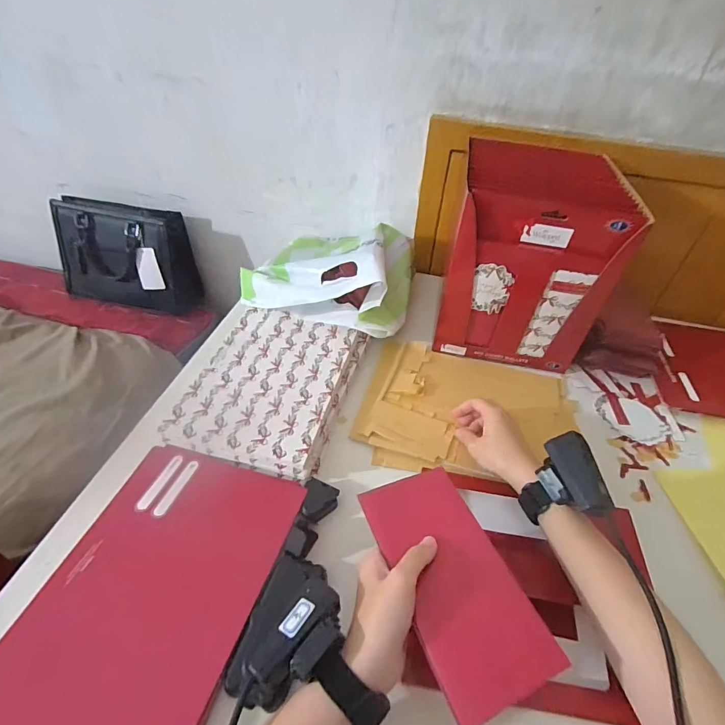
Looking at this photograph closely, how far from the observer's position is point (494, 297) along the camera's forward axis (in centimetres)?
52.3

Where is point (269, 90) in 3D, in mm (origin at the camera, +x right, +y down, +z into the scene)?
(-152, -452, 683)

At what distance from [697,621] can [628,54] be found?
2.262 ft

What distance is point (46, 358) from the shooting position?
0.715m

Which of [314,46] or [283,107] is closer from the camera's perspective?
[314,46]

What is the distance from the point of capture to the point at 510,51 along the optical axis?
56.2cm

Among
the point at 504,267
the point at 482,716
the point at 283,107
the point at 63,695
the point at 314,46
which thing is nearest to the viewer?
the point at 482,716

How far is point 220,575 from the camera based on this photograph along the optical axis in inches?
17.08

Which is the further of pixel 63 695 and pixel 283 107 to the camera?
pixel 283 107

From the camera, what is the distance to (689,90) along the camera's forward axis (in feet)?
1.778

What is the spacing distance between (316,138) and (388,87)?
0.146m

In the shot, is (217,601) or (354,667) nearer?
(354,667)

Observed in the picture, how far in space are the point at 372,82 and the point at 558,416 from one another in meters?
0.576

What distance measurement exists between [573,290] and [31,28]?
96.7 cm

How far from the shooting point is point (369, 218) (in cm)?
76.4

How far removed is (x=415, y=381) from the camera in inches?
21.69

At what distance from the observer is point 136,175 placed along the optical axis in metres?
0.822

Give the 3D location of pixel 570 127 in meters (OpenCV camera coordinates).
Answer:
(0.319, -0.356, 0.600)

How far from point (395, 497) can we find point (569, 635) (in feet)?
0.655

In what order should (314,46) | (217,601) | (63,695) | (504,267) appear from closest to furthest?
(63,695)
(217,601)
(504,267)
(314,46)

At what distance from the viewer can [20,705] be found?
0.312 meters

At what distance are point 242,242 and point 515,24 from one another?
0.608 metres

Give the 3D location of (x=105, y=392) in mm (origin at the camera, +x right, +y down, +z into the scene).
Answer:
(-424, 52, 684)
